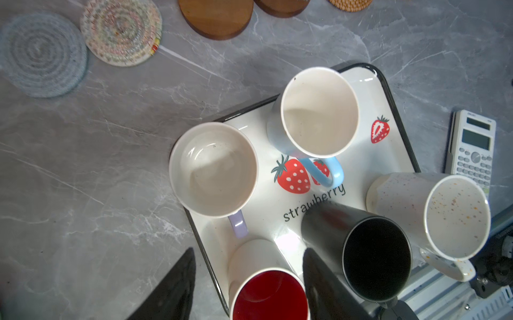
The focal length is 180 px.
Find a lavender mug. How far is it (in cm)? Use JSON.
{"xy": [212, 168], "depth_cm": 25.8}
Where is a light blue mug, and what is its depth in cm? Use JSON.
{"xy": [319, 111], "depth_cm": 23.1}
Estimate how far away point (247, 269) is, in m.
0.193
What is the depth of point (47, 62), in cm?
23.5
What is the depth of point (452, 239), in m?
0.227
